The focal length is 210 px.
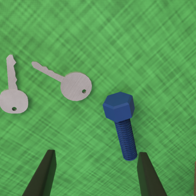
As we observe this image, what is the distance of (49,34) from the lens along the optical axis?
0.167 meters

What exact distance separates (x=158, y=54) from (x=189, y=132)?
0.108 meters

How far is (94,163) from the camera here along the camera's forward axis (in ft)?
0.779

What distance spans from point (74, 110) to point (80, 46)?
6.1cm

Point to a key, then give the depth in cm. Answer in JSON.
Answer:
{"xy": [13, 92], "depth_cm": 18.0}

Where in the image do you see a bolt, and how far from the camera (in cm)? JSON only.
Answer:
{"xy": [120, 113], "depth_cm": 18.3}

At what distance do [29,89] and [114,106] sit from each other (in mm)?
75

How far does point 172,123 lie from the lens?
232mm

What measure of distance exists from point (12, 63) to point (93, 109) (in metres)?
0.084

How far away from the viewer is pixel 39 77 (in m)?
0.181

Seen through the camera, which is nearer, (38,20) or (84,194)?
(38,20)

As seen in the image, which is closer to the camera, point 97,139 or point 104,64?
point 104,64

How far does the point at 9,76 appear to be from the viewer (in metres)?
0.174

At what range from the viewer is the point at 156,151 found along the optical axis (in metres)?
0.248

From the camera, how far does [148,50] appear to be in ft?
0.616

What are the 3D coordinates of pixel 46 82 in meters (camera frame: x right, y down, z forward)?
(-0.045, -0.013, 0.184)

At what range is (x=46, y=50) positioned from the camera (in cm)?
17.2

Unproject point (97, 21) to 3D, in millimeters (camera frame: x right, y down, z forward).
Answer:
(-1, -62, 169)

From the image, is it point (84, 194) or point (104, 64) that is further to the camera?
point (84, 194)
